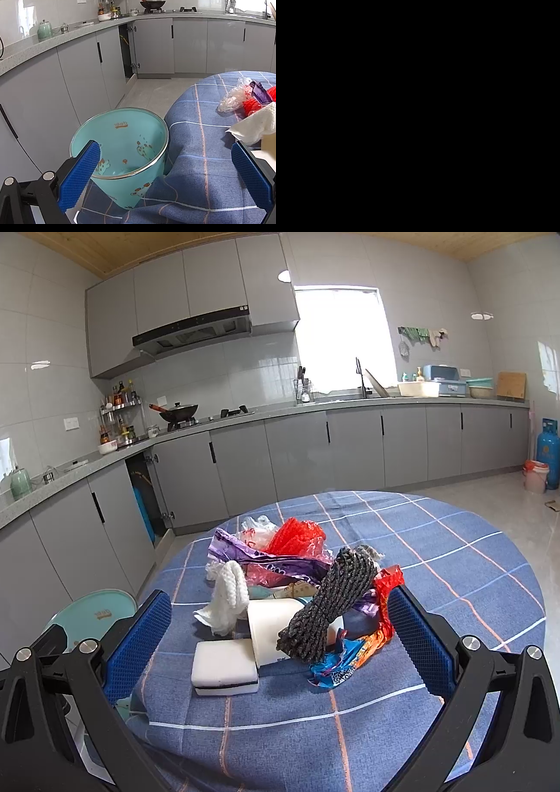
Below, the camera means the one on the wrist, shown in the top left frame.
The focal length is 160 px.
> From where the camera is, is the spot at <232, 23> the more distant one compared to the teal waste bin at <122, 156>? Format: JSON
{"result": true}
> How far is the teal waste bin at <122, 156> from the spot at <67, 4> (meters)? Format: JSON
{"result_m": 1.620}
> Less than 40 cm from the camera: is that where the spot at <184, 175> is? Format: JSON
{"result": true}
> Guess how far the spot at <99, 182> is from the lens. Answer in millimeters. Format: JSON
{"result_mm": 287}
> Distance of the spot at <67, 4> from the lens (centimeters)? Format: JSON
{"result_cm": 130.8}
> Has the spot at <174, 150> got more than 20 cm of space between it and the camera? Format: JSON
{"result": true}
